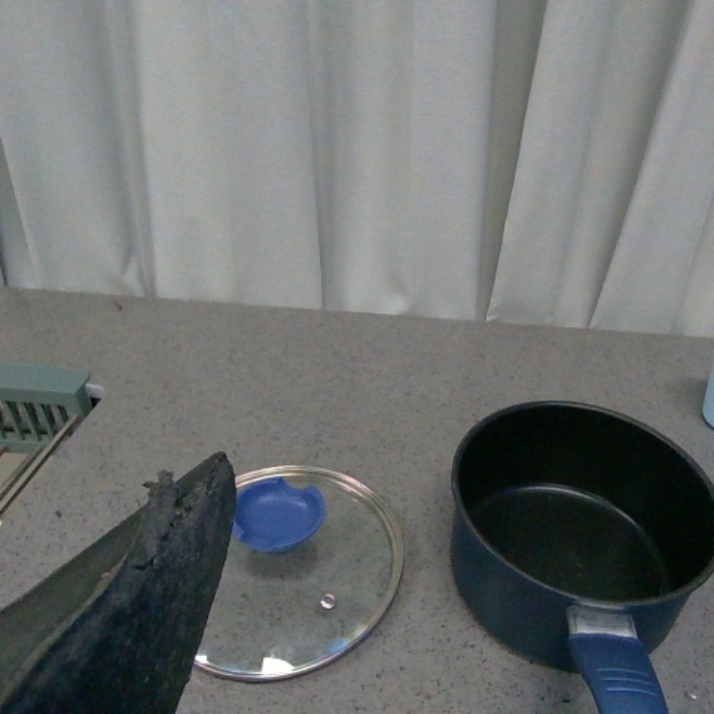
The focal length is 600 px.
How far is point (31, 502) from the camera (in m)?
0.444
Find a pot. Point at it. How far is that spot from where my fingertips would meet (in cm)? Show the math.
Where the fingertips would meet: at (483, 475), depth ≈ 10.2 cm
Pot: at (588, 536), depth ≈ 43.5 cm
Forward = object depth − fingertip depth = 43.5 − 10.2 = 33.3 cm
Right of the fingertips ≈ 11.1 cm
Down from the fingertips ≈ 10.6 cm
Distance = √(forward² + right² + down²) = √(33.3² + 11.1² + 10.6²) = 36.7 cm
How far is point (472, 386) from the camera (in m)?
0.603
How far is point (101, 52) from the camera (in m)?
0.579
